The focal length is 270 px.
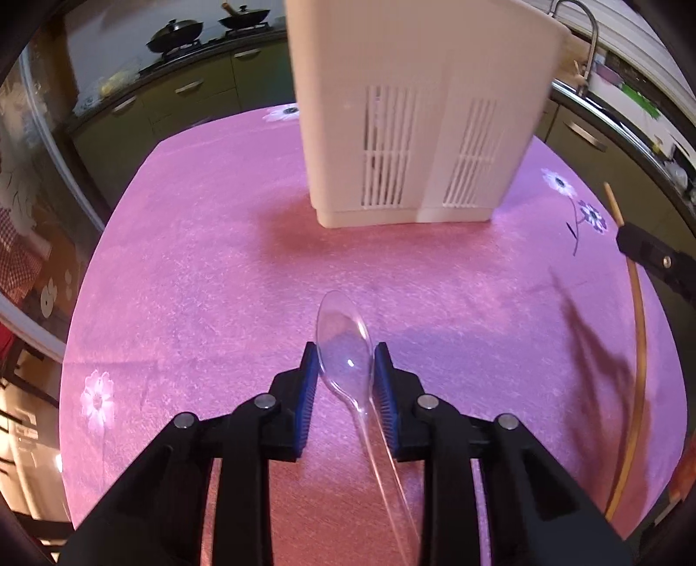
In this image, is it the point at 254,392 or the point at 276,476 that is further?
the point at 254,392

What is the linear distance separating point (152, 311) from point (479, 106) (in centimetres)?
22.3

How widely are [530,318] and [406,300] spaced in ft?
0.27

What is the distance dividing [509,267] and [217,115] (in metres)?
1.46

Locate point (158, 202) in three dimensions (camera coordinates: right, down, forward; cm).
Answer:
(-17.8, -8.0, 20.2)

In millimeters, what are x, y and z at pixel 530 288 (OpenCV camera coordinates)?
(125, 2, 148)

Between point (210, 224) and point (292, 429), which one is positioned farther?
point (210, 224)

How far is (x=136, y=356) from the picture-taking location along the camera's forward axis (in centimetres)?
12.5

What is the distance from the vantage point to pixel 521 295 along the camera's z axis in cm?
14.6

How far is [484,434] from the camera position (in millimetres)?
66

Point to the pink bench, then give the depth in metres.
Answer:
(196, 261), 0.162 metres

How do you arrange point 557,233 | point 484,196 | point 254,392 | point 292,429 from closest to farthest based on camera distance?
point 292,429, point 254,392, point 484,196, point 557,233

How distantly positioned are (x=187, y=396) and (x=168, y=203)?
17.7 cm

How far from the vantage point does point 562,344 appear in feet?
0.41

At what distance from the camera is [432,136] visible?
11.6 cm

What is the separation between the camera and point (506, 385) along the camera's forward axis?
117 mm

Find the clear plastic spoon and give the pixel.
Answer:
[346, 355]

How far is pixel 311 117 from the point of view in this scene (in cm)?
10.6

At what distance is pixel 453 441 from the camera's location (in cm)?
6.1
